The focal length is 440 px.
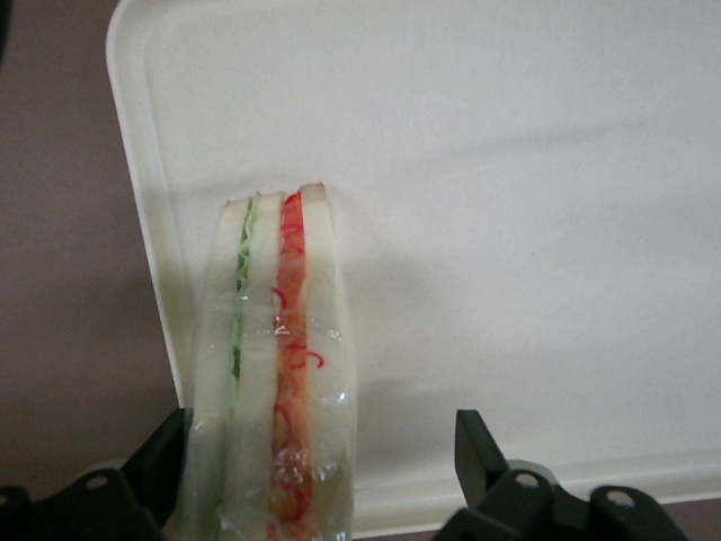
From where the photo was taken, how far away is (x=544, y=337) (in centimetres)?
21.3

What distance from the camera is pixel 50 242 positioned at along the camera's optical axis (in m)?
0.21

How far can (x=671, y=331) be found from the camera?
0.21m

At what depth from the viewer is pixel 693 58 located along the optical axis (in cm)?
19.2

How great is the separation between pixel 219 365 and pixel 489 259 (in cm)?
13.0

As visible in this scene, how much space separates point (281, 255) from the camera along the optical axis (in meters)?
0.18

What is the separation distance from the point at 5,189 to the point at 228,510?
0.614 ft

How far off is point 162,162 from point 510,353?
0.19 metres

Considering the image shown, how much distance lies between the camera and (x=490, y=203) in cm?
20.3

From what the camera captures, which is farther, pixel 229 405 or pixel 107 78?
pixel 107 78

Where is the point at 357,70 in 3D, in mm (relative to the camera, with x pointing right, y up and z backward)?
(-3, 92, -194)

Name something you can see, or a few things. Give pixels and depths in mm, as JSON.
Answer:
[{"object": "sandwich", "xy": [274, 372], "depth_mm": 145}]

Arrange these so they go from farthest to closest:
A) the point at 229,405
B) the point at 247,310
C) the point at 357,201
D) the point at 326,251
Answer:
the point at 357,201 → the point at 326,251 → the point at 247,310 → the point at 229,405

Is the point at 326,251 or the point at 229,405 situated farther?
the point at 326,251

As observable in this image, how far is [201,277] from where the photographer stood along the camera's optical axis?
0.682 feet

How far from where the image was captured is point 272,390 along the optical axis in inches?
5.56

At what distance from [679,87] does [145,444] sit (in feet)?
0.83

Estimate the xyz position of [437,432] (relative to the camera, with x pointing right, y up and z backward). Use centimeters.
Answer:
(3.8, -7.9, -22.1)
